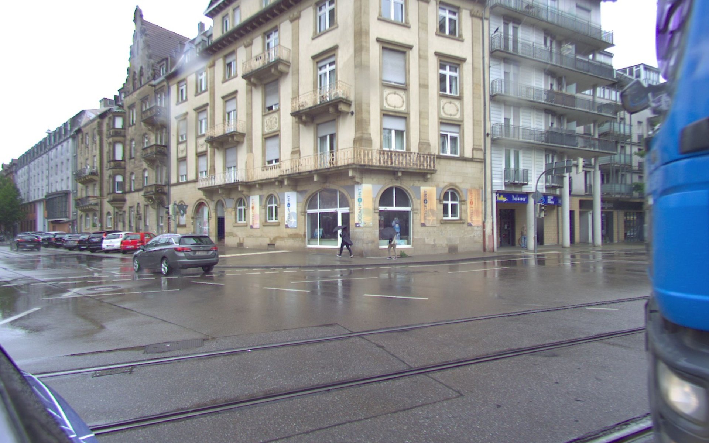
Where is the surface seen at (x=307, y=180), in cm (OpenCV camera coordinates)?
(-249, -234, 2218)

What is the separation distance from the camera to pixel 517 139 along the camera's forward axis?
24.6m

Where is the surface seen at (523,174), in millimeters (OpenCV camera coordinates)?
(11646, -3005, 24672)

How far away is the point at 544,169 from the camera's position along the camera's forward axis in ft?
84.5

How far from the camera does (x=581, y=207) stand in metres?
33.3

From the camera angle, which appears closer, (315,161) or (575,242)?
(315,161)

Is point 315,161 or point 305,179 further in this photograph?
point 305,179

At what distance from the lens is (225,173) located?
2844 cm

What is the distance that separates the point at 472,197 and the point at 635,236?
2667cm

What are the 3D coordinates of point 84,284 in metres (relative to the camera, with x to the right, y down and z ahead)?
(-8.23, 1.93, 11.46)

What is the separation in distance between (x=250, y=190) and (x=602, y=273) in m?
27.3

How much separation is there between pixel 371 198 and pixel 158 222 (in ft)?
85.5

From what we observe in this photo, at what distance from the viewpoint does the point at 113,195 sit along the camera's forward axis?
4152 centimetres

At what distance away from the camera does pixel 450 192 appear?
22.1 meters

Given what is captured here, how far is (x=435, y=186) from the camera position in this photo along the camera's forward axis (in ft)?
70.0

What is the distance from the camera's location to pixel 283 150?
23.8 meters

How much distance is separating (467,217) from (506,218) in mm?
16630

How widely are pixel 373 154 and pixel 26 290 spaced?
49.1 ft

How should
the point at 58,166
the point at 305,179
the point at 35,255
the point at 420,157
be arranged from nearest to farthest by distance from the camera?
the point at 420,157 → the point at 305,179 → the point at 35,255 → the point at 58,166

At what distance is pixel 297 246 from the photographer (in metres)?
22.8

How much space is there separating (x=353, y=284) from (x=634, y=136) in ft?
118

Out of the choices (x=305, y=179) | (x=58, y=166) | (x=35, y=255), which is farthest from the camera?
(x=58, y=166)

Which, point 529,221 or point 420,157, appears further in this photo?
point 529,221
